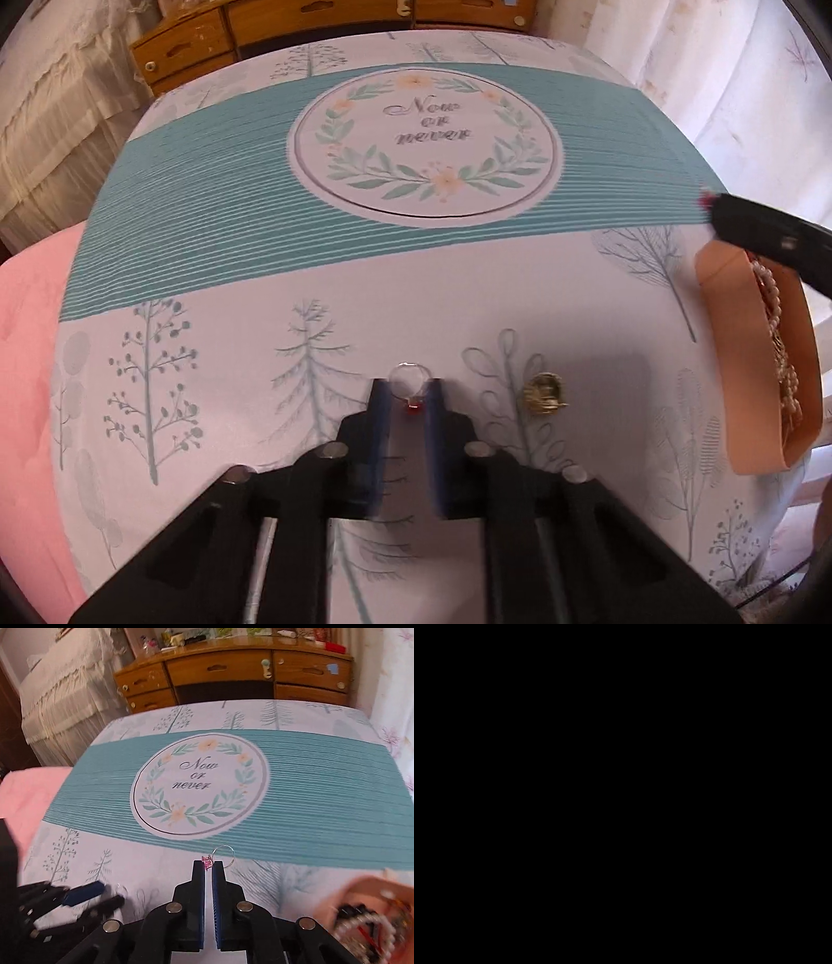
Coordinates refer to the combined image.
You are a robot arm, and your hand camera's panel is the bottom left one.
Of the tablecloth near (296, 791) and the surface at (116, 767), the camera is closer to the tablecloth near (296, 791).
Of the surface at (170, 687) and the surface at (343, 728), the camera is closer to the surface at (343, 728).
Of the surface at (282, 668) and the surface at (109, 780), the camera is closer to the surface at (109, 780).
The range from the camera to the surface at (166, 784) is 27.7 cm.
